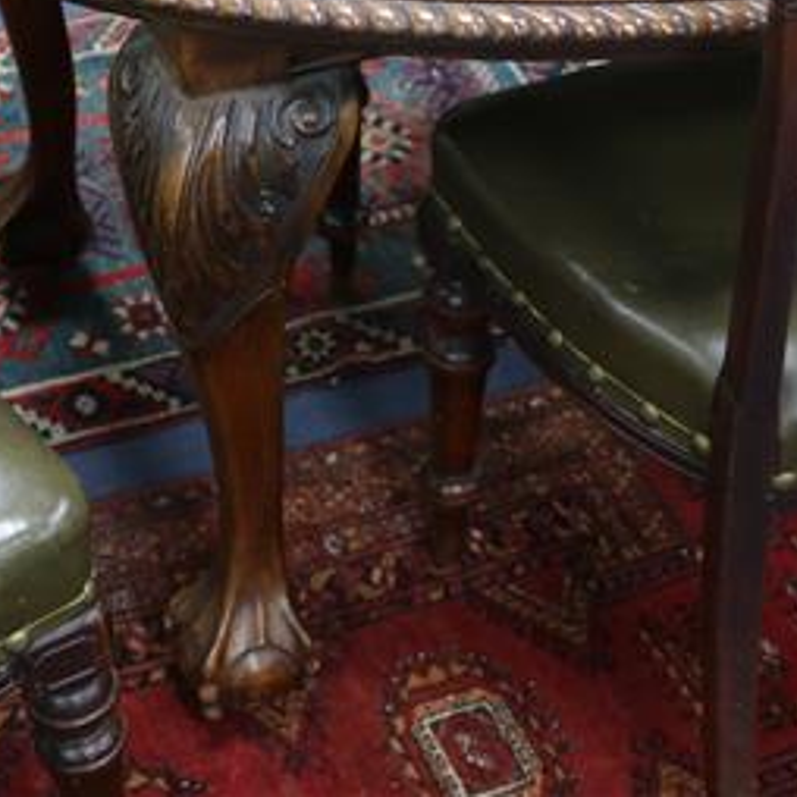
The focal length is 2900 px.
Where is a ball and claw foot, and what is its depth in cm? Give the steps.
Position in the image: (236, 647)
Endpoints: (167, 622), (309, 669)
Apparent span = sqrt((309 - 167)^2 + (669 - 622)^2) = 150 px
Actual span: about 12.2 cm
Depth = focal length * actual span / apparent span = 2900 * 12.2 / 150 = 235.9 cm
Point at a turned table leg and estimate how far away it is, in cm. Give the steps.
Position in the image: (224, 299)
Endpoints: (218, 36), (249, 695)
Apparent span = sqrt((249 - 218)^2 + (695 - 36)^2) = 660 px
Actual span: about 48.9 cm
Depth = focal length * actual span / apparent span = 2900 * 48.9 / 660 = 214.9 cm
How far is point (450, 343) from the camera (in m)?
2.400
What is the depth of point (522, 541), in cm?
258.4
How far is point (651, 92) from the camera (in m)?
2.333
